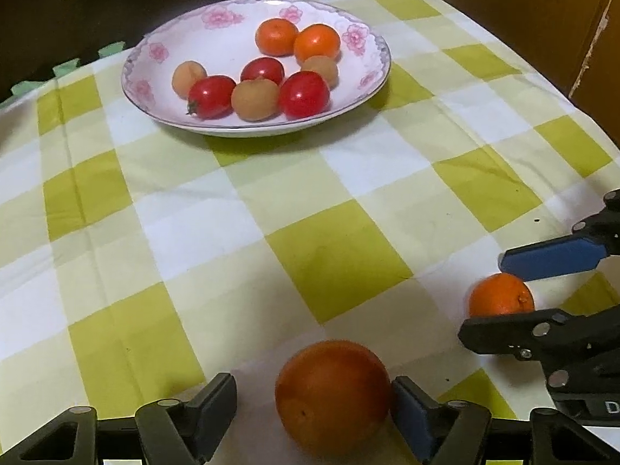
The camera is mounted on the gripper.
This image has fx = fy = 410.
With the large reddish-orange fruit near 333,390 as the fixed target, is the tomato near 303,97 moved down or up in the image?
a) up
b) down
b)
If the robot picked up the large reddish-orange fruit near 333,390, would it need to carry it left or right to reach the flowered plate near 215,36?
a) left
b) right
a)
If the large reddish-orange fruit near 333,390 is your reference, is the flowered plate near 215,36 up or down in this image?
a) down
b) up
b)
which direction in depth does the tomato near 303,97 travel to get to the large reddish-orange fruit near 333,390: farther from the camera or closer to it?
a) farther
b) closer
b)
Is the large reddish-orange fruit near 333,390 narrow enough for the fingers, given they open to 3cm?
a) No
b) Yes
a)
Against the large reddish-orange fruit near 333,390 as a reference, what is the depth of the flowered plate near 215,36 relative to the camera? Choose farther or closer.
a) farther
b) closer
a)
